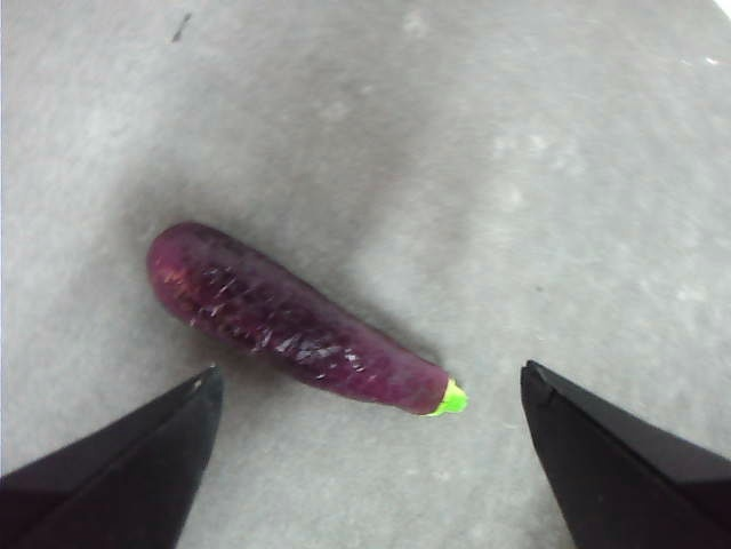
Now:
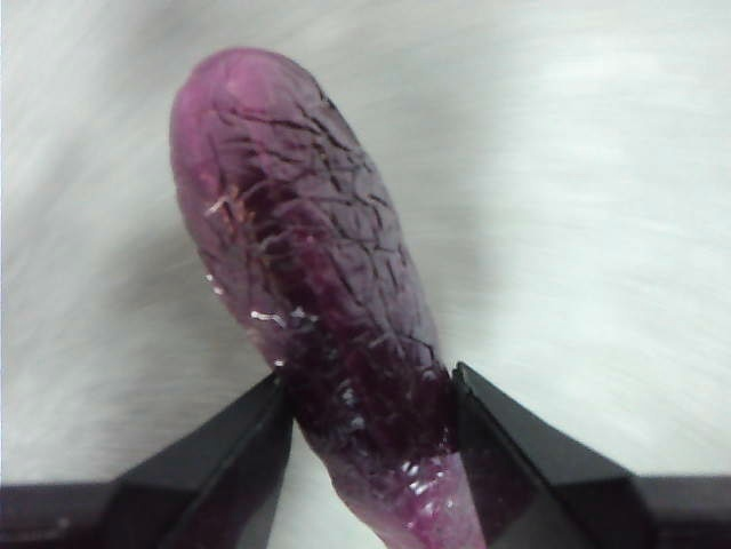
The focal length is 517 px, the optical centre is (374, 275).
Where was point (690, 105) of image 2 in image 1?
[595, 172]
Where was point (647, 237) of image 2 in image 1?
[556, 260]
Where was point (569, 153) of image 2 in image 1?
[503, 197]
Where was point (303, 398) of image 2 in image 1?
moved
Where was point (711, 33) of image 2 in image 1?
[614, 122]
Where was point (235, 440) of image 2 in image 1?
on the gripper
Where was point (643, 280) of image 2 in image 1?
[552, 291]
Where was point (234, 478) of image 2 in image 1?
on the gripper
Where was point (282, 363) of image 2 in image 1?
on the gripper
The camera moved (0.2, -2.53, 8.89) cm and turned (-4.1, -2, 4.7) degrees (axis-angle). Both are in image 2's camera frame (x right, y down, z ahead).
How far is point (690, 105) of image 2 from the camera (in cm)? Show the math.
Match in image 1: (595, 172)
Lens distortion: small
Corrected for the turn = (595, 172) rotated by (4.1, 2, -4.7) degrees = (610, 112)
Shift in x = 610 − 690 = -80 px
Pixels from centre = 610 − 374 = 236 px
Depth = (focal length × move right − pixels from centre × move ahead) ÷ shift = (517 × 0.2 − 236 × 8.89) ÷ (-80) = (103.4 − 2098.04) ÷ (-80) = -1994.64 ÷ (-80) = 24.9 cm
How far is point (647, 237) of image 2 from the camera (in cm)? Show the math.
Match in image 1: (556, 260)
Lens distortion: small
Corrected for the turn = (556, 260) rotated by (4.1, 2, -4.7) degrees = (574, 206)
Shift in x = 574 − 647 = -73 px
Pixels from centre = 574 − 374 = 200 px
Depth = (focal length × move right − pixels from centre × move ahead) ÷ shift = (517 × 0.2 − 200 × 8.89) ÷ (-73) = (103.4 − 1778) ÷ (-73) = -1674.6 ÷ (-73) = 22.9 cm
